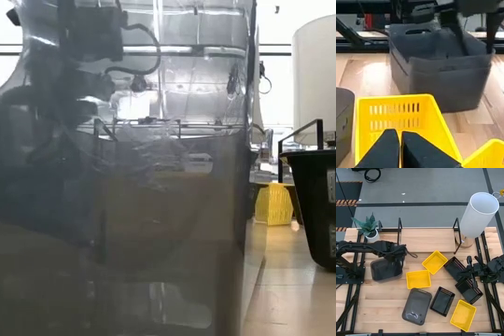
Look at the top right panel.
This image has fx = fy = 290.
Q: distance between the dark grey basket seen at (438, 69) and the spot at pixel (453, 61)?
2.4 centimetres
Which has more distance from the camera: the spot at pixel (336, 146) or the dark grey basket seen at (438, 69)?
the dark grey basket seen at (438, 69)
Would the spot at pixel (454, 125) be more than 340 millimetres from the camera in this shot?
yes
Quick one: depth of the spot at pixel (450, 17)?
46.0 centimetres
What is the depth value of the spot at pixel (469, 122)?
48.9 centimetres
